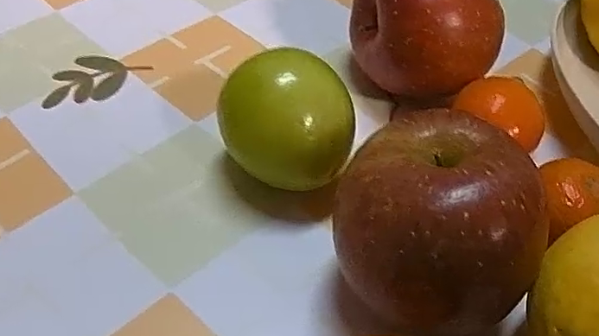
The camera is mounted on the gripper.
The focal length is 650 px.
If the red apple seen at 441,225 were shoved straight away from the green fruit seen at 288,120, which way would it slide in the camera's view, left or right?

right

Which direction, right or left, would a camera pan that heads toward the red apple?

right

